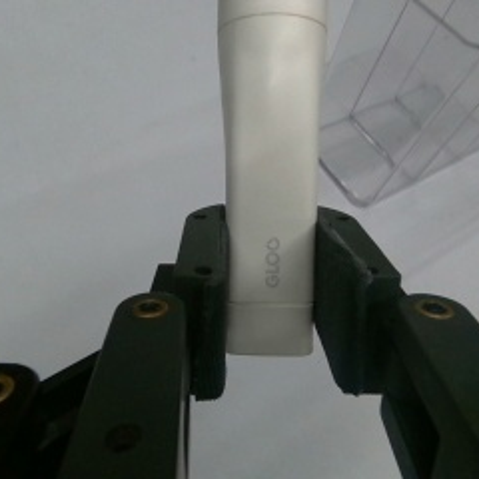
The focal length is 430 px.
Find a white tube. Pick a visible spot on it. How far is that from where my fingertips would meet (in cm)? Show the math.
Where the fingertips would meet: pixel (276, 264), depth ≈ 11.2 cm
White tube: pixel (270, 28), depth ≈ 8.2 cm
Ahead = object depth − fingertip depth = 8.2 − 11.2 = -3.0 cm
Right of the fingertips ≈ -0.4 cm
Down from the fingertips ≈ -4.7 cm
Distance = √(ahead² + right² + down²) = √((-3.0)² + (-0.4)² + (-4.7)²) = 5.6 cm
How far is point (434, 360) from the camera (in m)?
0.060
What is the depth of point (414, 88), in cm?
17.6
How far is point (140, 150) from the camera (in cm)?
23.2
